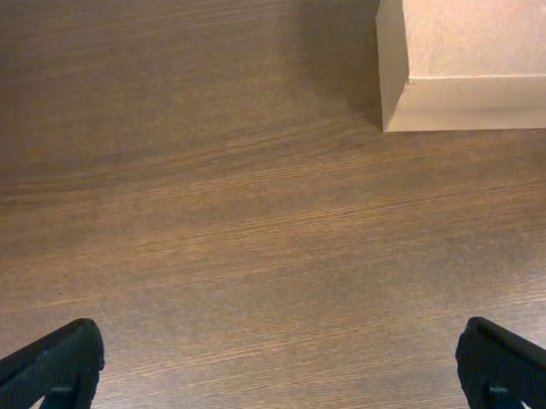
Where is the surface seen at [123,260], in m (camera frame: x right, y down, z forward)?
(-0.142, 0.053, 0.355)

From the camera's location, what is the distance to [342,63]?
38.2 centimetres

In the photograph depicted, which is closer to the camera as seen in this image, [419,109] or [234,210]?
[419,109]

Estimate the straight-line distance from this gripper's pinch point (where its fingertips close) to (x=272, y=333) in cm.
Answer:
24.4

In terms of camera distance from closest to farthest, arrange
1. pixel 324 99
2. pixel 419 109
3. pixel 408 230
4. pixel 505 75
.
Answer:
pixel 505 75
pixel 419 109
pixel 408 230
pixel 324 99

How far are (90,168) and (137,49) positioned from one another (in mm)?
142

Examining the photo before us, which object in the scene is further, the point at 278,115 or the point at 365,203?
the point at 278,115

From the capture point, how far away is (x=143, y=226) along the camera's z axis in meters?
0.361

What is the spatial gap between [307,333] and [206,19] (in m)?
0.346

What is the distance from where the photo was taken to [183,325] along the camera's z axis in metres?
0.335

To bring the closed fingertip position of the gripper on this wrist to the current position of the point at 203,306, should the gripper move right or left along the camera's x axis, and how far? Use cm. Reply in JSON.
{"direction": "left", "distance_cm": 6.6}

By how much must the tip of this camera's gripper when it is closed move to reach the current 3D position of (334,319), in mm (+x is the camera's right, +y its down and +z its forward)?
(52, 68, 228)

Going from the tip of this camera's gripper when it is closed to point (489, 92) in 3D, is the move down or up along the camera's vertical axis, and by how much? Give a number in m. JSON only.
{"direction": "up", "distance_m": 0.120}

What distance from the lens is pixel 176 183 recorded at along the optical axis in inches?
14.48

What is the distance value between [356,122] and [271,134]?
3.38 inches

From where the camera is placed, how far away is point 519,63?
0.254 m

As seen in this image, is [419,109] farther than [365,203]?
No

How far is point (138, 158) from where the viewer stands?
378 mm

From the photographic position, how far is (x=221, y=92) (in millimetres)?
387

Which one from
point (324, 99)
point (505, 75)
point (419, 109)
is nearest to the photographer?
point (505, 75)

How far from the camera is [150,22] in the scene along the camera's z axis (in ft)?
1.370

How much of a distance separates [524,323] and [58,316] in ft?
1.372

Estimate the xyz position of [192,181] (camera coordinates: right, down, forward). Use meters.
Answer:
(-0.079, -0.023, 0.367)

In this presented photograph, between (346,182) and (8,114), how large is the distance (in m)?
0.368

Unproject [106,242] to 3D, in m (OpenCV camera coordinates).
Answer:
(-0.160, 0.037, 0.360)

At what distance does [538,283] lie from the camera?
1.026ft

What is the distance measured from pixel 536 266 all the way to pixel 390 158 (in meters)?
0.160
